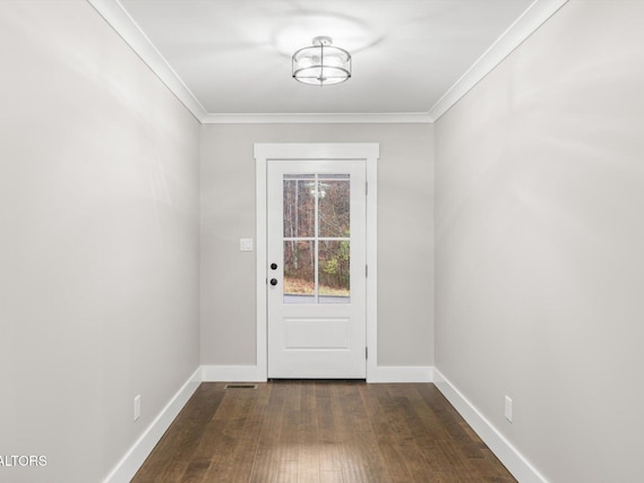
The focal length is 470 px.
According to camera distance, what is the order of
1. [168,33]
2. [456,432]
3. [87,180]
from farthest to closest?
[456,432] → [168,33] → [87,180]

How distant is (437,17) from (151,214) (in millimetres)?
1932

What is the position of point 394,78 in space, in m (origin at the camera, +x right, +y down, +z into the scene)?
(0.50, -1.13, 3.32)

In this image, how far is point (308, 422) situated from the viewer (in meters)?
3.32

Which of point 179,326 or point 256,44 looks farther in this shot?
point 179,326

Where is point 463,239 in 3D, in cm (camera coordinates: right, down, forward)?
(103, -2, 349)

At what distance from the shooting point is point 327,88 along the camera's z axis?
351cm

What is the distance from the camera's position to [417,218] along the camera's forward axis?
429 centimetres

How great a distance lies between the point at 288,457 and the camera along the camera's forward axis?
2.78 metres

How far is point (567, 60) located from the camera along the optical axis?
2.08 m

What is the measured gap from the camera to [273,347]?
428 centimetres

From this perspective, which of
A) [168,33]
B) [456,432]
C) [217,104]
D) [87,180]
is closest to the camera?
[87,180]

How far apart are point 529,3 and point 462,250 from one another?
1.72 m

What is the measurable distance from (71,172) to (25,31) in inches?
20.7

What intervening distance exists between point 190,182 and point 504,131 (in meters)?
2.41

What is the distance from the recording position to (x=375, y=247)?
169 inches

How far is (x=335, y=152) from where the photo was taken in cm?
427

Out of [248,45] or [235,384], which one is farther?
[235,384]

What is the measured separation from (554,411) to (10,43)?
2596 millimetres

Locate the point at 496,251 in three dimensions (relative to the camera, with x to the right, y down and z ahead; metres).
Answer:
(1.04, 0.06, 2.86)

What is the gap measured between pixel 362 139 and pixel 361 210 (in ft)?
2.10

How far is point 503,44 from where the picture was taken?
269cm

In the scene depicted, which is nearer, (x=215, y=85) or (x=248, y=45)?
(x=248, y=45)
